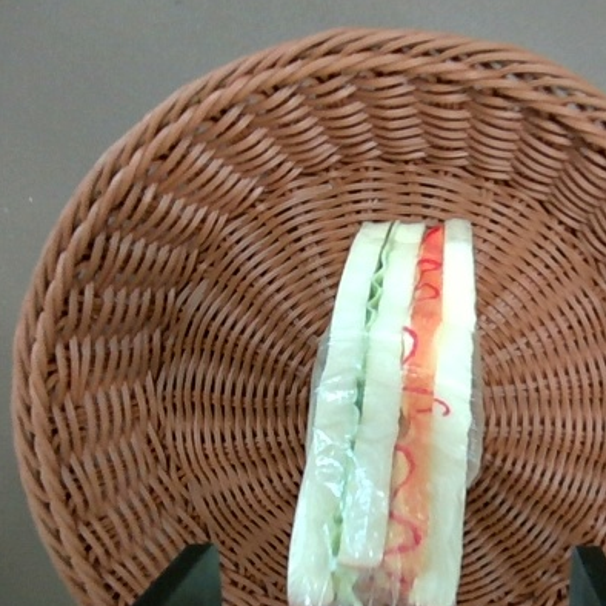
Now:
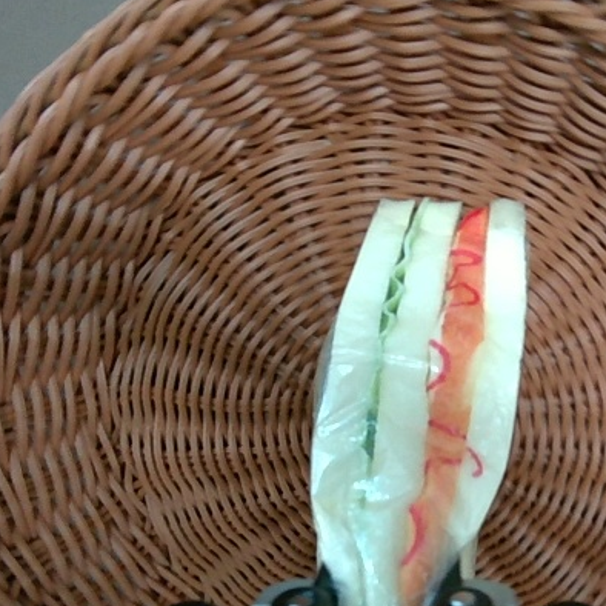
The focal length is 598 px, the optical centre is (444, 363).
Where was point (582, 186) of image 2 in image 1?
[536, 213]
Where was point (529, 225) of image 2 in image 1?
[494, 245]
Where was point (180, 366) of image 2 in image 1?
[215, 372]
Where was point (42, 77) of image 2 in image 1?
[113, 148]
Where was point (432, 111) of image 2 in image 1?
[413, 158]
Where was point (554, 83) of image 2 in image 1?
[507, 136]
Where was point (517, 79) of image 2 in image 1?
[479, 133]
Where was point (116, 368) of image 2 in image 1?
[161, 376]
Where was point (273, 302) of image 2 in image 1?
[290, 316]
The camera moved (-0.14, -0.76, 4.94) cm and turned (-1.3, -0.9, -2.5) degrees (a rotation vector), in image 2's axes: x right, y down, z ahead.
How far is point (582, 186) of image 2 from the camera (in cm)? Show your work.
Match in image 1: (536, 213)
Lens distortion: small
With the camera's turn undone = (536, 213) rotated by (1.3, 0.9, 2.5) degrees = (553, 202)
Shift in x = 553 - 582 = -29 px
Pixels from centre = 553 - 444 = 109 px
Depth = (focal length * move right - pixels from centre * move ahead) / shift = (598 * (-0.14) - 109 * 4.94) / (-29) = (-83.72 - 538.46) / (-29) = -622.18 / (-29) = 21.5 cm
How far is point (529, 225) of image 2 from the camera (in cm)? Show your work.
Match in image 1: (494, 245)
Lens distortion: small
With the camera's turn undone = (494, 245) rotated by (1.3, 0.9, 2.5) degrees = (509, 233)
Shift in x = 509 - 529 = -20 px
Pixels from centre = 509 - 444 = 65 px
Depth = (focal length * move right - pixels from centre * move ahead) / shift = (598 * (-0.14) - 65 * 4.94) / (-20) = (-83.72 - 321.1) / (-20) = -404.82 / (-20) = 20.2 cm
